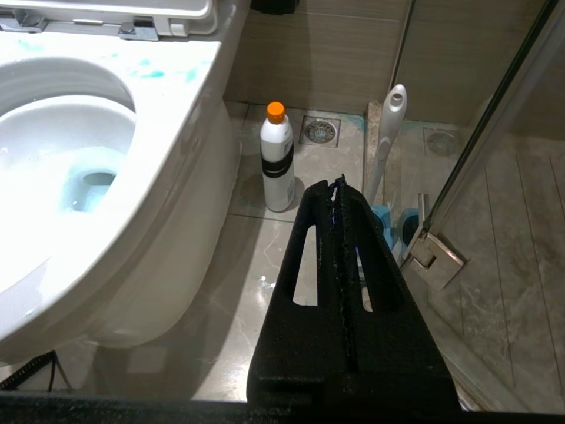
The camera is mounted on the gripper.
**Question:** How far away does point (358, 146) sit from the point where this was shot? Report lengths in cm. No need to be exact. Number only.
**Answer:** 98

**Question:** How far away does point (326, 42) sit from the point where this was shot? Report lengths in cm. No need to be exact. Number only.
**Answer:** 88

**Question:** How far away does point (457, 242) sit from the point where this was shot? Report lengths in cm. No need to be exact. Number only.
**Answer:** 42

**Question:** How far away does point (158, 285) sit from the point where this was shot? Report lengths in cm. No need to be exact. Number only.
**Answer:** 65

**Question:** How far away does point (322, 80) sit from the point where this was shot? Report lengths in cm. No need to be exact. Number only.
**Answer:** 97

